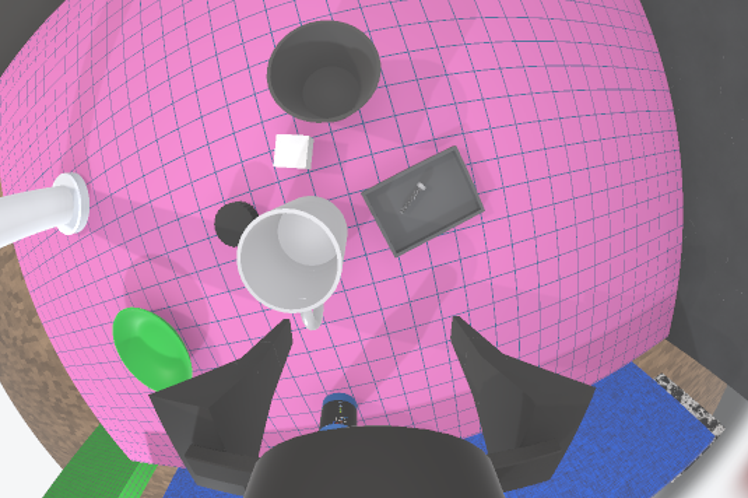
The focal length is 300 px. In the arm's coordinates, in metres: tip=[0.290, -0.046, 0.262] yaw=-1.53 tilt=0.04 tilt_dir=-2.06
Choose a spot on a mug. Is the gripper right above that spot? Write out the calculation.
Mug: at (294, 256)
Where the gripper would land: (364, 248)
Error right in the image ≈ -0.075 m
Error up in the image ≈ -0.005 m
Image right, in the arm's axes = (cos(yaw), sin(yaw)) = (cos(-1.53), sin(-1.53)) = (0.041, -0.999)
Image up, in the arm's axes = (-sin(yaw), cos(yaw)) = (0.999, 0.041)
Move = error right * image right + error up * image up = -0.075 * (0.041, -0.999) + (-0.005) * (0.999, 0.041) = (-0.008, 0.075) m
New position = tip + move = (0.290, -0.046) + (-0.008, 0.075) = (0.282, 0.029) m
Distance to move = sqrt((-0.008)^2 + 0.075^2) = 0.075 m
Lined up (within 0.02 m)? 0.075 >= 0.02, so no
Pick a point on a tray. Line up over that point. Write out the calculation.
Tray: at (429, 207)
Where the gripper would land: (364, 248)
Error right in the image ≈ 0.070 m
Error up in the image ≈ 0.043 m
Image right, in the arm's axes = (cos(yaw), sin(yaw)) = (cos(-1.53), sin(-1.53)) = (0.041, -0.999)
Image up, in the arm's axes = (-sin(yaw), cos(yaw)) = (0.999, 0.041)
Move = error right * image right + error up * image up = 0.070 * (0.041, -0.999) + 0.043 * (0.999, 0.041) = (0.046, -0.068) m
New position = tip + move = (0.290, -0.046) + (0.046, -0.068) = (0.336, -0.114) m
Distance to move = sqrt(0.046^2 + (-0.068)^2) = 0.082 m
Lined up already (within 0.02 m)? 0.082 >= 0.02, so no
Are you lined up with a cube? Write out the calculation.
Cube: at (294, 151)
Where the gripper would land: (364, 248)
Error right in the image ≈ -0.063 m
Error up in the image ≈ 0.103 m
Image right, in the arm's axes = (cos(yaw), sin(yaw)) = (cos(-1.53), sin(-1.53)) = (0.041, -0.999)
Image up, in the arm's axes = (-sin(yaw), cos(yaw)) = (0.999, 0.041)
Move = error right * image right + error up * image up = -0.063 * (0.041, -0.999) + 0.103 * (0.999, 0.041) = (0.100, 0.067) m
New position = tip + move = (0.290, -0.046) + (0.100, 0.067) = (0.390, 0.021) m
Distance to move = sqrt(0.100^2 + 0.067^2) = 0.120 m
Lined up (within 0.02 m)? 0.120 >= 0.02, so no
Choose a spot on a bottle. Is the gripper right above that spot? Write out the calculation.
Bottle: at (339, 411)
Where the gripper would land: (364, 248)
Error right in the image ≈ -0.037 m
Error up in the image ≈ -0.196 m
Image right, in the arm's axes = (cos(yaw), sin(yaw)) = (cos(-1.53), sin(-1.53)) = (0.041, -0.999)
Image up, in the arm's axes = (-sin(yaw), cos(yaw)) = (0.999, 0.041)
Move = error right * image right + error up * image up = -0.037 * (0.041, -0.999) + (-0.196) * (0.999, 0.041) = (-0.197, 0.029) m
New position = tip + move = (0.290, -0.046) + (-0.197, 0.029) = (0.093, -0.017) m
Distance to move = sqrt((-0.197)^2 + 0.029^2) = 0.199 m
Lined up (within 0.02 m)? 0.199 >= 0.02, so no
